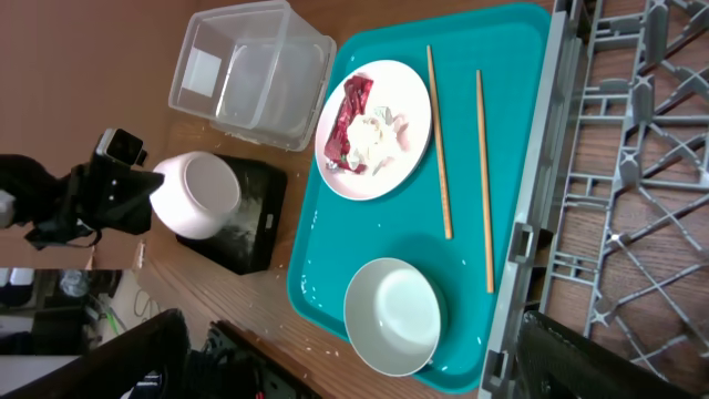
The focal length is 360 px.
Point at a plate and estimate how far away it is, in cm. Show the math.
Location: (400, 92)
Edges: (343, 197), (404, 63)
Apparent span = √((404 - 343)² + (197 - 63)²) = 147 px
Actual span ≈ 18.5 cm
Depth = focal length × actual span / apparent span = 360 × 18.5 / 147 = 45.3 cm
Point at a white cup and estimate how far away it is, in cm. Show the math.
Location: (195, 200)
Edges: (151, 195), (239, 195)
Apparent span = 239 - 151 = 88 px
Actual span ≈ 10.4 cm
Depth = focal length × actual span / apparent span = 360 × 10.4 / 88 = 42.5 cm
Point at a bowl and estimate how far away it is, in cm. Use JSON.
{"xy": [392, 298], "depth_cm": 42.0}
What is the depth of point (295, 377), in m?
0.505
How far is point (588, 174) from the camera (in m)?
0.312
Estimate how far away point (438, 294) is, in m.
0.361
